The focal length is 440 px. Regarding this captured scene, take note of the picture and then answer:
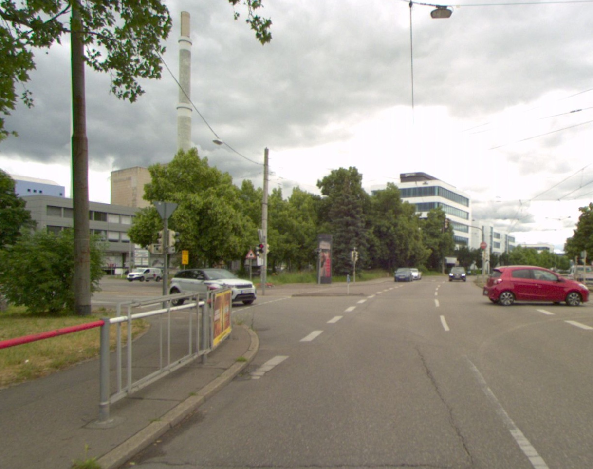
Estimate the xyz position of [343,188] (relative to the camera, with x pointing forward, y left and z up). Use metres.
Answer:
(60.66, -7.03, 6.19)

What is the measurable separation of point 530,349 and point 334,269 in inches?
1684

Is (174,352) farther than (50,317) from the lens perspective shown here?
No

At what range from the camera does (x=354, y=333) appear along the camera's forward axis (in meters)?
11.0

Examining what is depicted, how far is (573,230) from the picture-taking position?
67964 millimetres

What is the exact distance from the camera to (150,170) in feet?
160

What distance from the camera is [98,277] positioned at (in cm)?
1560

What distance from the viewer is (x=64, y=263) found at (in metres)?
14.6

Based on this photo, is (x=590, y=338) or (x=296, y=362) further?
(x=590, y=338)

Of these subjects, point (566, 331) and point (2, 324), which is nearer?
point (566, 331)

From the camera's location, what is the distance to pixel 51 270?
1471cm

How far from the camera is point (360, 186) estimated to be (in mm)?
59928

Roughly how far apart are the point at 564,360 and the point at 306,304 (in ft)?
42.6

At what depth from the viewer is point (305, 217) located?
7559cm

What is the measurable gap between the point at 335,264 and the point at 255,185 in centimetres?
2091

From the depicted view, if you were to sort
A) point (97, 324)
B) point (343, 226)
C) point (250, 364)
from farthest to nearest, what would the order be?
point (343, 226) → point (97, 324) → point (250, 364)

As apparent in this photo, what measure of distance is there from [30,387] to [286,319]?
349 inches

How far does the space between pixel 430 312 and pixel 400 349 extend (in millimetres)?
7237

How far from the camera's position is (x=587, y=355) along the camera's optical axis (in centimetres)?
722

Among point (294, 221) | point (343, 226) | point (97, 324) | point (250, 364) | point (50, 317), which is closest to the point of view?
point (250, 364)

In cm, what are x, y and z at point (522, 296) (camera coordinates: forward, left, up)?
(1455, -817, -219)

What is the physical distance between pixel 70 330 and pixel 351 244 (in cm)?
3935

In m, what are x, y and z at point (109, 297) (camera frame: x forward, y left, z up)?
(29.66, 10.92, -3.94)
